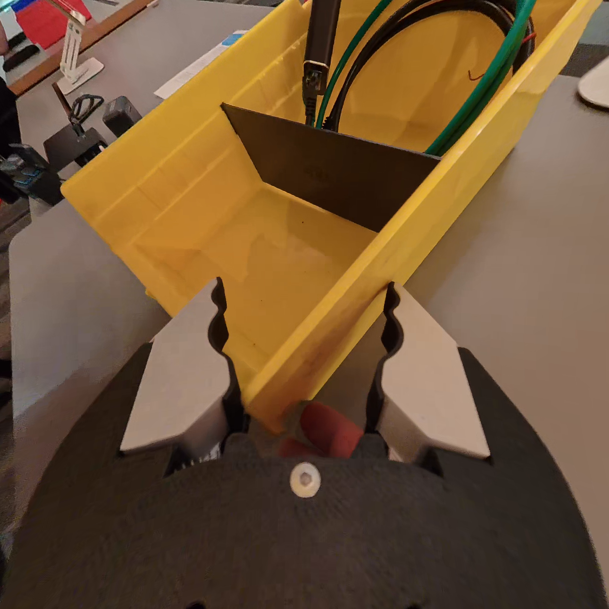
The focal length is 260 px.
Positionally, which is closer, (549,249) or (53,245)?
(549,249)

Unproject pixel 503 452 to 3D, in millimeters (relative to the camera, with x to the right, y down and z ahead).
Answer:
(45, 34, 58)

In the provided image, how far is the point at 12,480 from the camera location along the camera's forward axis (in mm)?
1118

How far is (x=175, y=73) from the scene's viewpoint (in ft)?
2.121

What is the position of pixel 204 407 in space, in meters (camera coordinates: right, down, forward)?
(-0.026, 0.027, 0.067)

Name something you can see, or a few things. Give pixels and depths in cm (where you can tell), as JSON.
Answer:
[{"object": "black cord", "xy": [379, 36]}, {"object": "white stand", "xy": [81, 70], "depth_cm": 92.1}, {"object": "green cord", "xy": [487, 92]}, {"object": "divider", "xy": [329, 171], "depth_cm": 18.3}, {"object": "cable", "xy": [77, 119]}, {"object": "bin", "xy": [158, 184], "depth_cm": 20.7}]

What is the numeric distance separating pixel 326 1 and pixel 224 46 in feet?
2.180

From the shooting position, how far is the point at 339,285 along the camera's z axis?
0.100m

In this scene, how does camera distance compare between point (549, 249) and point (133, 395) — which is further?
point (549, 249)

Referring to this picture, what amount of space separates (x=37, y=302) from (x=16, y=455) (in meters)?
0.174

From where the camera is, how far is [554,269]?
0.529ft

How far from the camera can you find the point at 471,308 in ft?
0.541

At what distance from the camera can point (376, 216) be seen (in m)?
0.190

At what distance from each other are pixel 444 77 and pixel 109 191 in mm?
275

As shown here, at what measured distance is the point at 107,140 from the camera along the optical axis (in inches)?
23.03

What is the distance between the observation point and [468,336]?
0.519 feet

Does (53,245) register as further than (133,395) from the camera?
Yes

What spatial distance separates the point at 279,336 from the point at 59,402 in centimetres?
21.0
